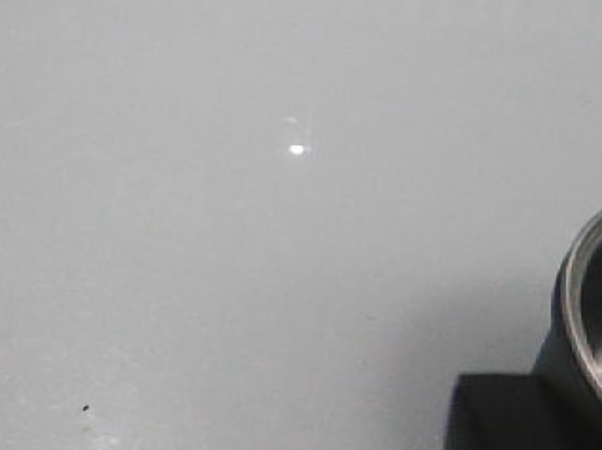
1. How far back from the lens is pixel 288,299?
The photo places pixel 288,299 at a depth of 0.430 meters.
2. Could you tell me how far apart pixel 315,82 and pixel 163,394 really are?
The distance from pixel 315,82 to pixel 163,394 is 0.260 meters.
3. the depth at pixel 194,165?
From where the picture was taken, pixel 194,165 is about 0.498 meters away.
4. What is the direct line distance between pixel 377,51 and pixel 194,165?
In the real scene, pixel 377,51 and pixel 194,165 are separated by 0.176 meters, point to point.
